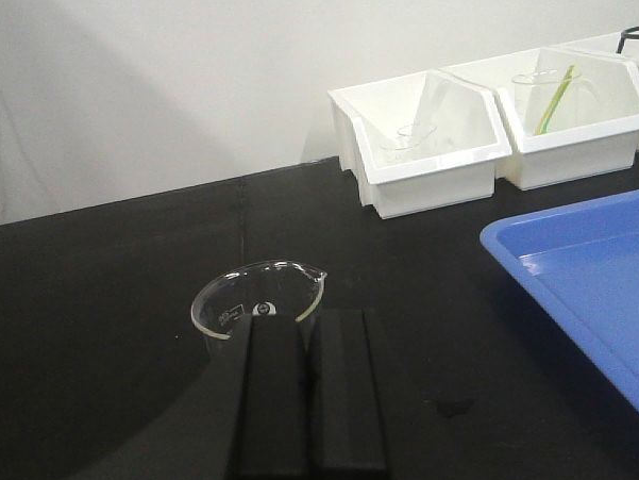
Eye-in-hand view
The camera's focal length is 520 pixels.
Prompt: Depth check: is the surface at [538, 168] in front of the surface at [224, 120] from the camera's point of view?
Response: yes

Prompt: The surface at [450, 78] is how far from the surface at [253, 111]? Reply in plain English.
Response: The 3D distance between the surface at [253, 111] and the surface at [450, 78] comes to 28.6 centimetres.

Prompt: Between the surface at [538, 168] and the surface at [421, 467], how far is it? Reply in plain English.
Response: The distance from the surface at [421, 467] to the surface at [538, 168] is 55.9 centimetres.

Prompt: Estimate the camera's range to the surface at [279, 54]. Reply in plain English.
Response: The distance between the lens and the surface at [279, 54] is 74.3 centimetres.

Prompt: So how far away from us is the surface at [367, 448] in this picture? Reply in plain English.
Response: Measured from the camera, the surface at [367, 448] is 7.6 centimetres away.

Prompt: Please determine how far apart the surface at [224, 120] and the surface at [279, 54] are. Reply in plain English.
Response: Straight-line distance, the surface at [224, 120] to the surface at [279, 54]: 12.5 centimetres.

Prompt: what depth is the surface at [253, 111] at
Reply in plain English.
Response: The image puts the surface at [253, 111] at a depth of 77.2 centimetres.

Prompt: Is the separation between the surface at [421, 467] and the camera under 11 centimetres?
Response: yes

